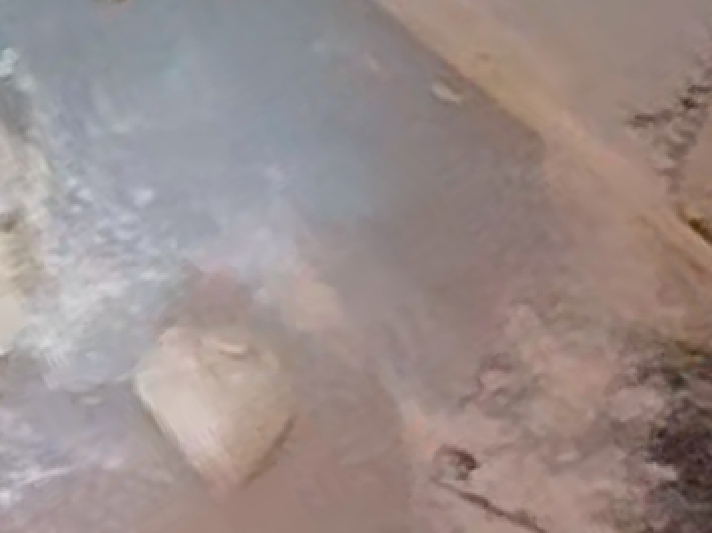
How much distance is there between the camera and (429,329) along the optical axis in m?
0.543

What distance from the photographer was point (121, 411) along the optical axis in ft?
1.724

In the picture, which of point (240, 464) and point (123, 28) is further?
point (123, 28)

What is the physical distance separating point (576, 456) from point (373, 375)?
0.083 meters

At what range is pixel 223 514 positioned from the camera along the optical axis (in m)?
0.516

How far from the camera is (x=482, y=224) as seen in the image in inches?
22.18

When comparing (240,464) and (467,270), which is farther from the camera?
(467,270)

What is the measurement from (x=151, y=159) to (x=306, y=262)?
81 mm

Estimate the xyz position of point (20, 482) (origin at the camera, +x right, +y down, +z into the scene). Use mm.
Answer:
(-127, 82, 517)

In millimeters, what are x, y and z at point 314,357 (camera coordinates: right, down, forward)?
(-16, 36, 536)

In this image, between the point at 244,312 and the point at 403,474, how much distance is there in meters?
0.089

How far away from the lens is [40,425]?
52.4 cm

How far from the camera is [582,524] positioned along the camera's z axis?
515 millimetres

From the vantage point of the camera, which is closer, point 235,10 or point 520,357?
point 520,357

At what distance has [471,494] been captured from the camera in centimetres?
51.8

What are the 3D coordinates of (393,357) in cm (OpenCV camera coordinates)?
(1.5, 3.6, 53.8)

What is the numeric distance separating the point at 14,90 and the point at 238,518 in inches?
8.15

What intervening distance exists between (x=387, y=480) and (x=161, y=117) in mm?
183

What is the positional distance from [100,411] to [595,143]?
0.231m

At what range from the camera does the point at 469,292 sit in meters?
0.550

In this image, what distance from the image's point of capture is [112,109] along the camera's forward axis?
0.579 metres
